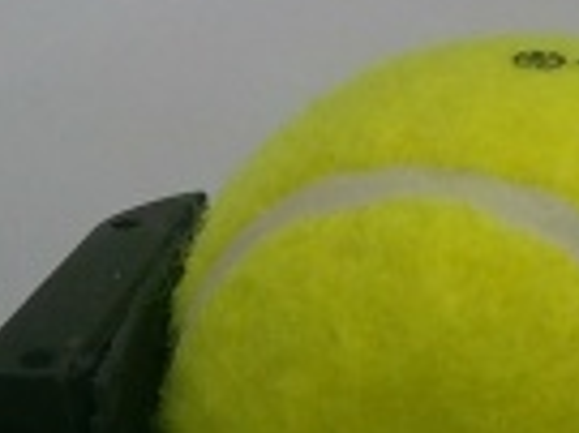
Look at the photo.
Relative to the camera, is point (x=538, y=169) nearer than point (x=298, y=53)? yes
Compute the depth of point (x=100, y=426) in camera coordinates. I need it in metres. 0.070 metres, roughly.
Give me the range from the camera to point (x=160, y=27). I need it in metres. Looks like 0.256 metres.
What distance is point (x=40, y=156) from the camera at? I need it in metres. About 0.237 metres.
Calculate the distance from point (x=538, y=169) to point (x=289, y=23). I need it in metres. Roughly 0.213 metres in a straight line.
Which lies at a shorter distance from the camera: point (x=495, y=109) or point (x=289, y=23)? Point (x=495, y=109), by the look of it.
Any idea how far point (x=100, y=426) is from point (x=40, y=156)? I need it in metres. My estimate is 0.175 metres.
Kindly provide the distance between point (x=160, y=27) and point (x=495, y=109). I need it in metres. They're about 0.207 metres apart.
